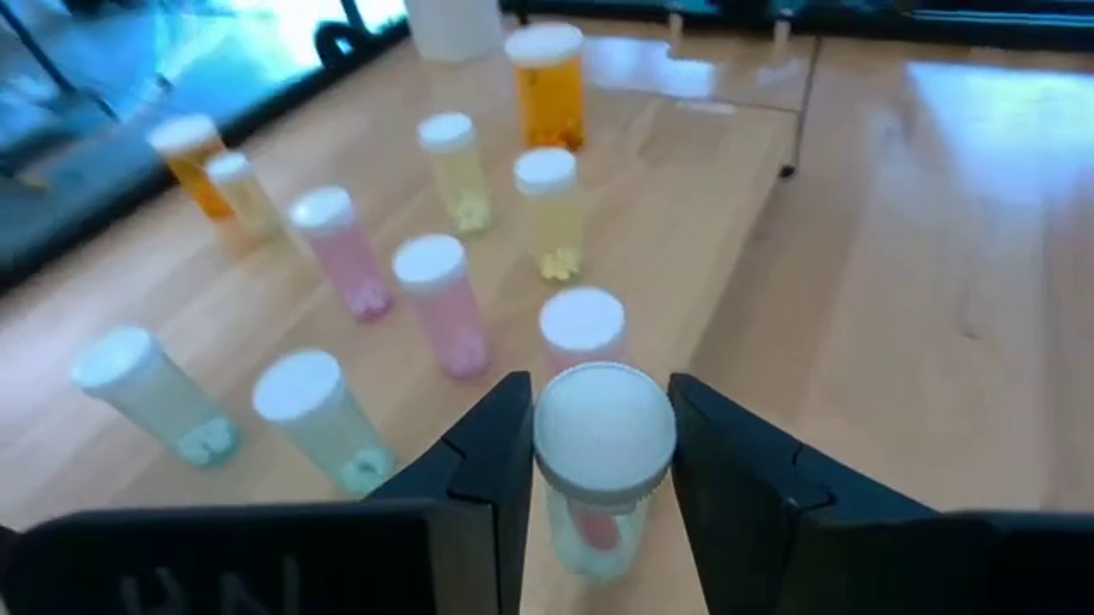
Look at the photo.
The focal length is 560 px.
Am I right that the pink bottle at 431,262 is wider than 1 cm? Yes
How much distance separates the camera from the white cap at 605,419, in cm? 10.1 cm
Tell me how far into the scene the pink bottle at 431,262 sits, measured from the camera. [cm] 20.1 cm
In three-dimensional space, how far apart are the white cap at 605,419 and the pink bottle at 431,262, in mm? 119 mm
